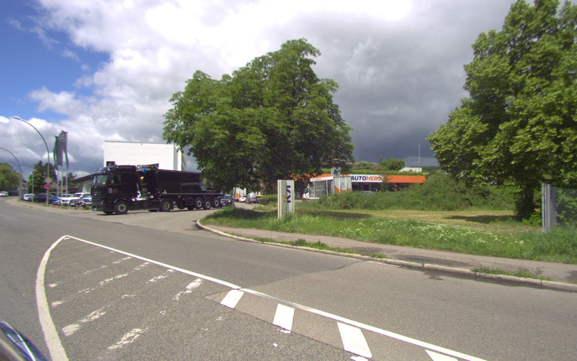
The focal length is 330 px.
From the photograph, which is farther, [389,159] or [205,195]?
[389,159]

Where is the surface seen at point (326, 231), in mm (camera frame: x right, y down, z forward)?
(1414, 1816, 12008)

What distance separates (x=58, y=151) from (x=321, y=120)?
38831 mm

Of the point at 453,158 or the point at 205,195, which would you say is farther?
the point at 205,195

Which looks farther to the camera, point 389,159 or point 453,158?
point 389,159

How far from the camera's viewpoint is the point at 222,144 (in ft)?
51.1

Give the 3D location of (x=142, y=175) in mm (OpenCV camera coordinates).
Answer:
(-12206, -423, 27117)

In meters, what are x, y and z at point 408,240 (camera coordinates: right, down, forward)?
(3.56, 1.73, 9.74)

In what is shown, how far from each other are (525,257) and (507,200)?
31905 millimetres

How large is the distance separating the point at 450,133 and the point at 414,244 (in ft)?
39.0

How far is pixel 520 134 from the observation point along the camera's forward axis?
15968mm

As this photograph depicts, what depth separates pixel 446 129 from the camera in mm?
20686

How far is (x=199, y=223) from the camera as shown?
18028 millimetres

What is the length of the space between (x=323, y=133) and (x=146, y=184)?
16430mm

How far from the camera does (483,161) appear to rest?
1722cm

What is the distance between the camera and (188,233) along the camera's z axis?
13.2 m

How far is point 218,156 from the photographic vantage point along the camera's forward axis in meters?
15.5

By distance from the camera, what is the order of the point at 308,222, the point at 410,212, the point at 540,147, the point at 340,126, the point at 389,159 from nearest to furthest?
1. the point at 308,222
2. the point at 540,147
3. the point at 340,126
4. the point at 410,212
5. the point at 389,159

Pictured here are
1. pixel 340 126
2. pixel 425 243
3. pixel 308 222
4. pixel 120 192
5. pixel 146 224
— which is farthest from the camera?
pixel 120 192

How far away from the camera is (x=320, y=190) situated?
3975cm

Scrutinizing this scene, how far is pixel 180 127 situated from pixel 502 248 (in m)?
14.9

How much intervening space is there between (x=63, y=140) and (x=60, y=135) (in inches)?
72.6

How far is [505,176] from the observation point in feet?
56.8
